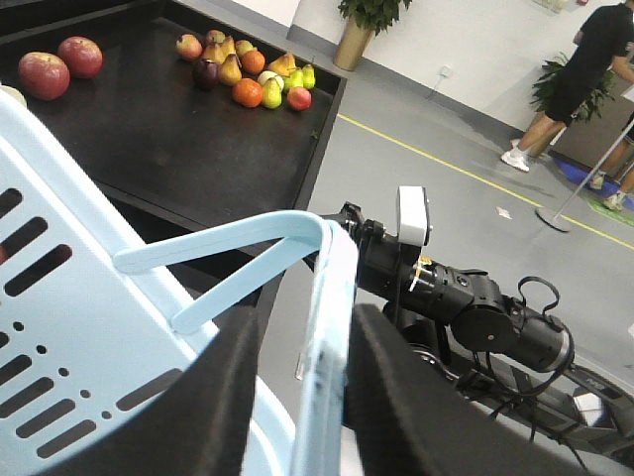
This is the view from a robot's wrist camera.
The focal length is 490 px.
(1) Which side of the red apple at (45, 74), right or left from the camera's view, is nearer to the orange at (248, 89) for a hand to reach in?
Solution: Right.
(2) To list the orange at (248, 89) ahead of the red apple at (45, 74) when naming things across the image from one edge to the other, which edge, right or left, do you begin at?
Solution: Right.
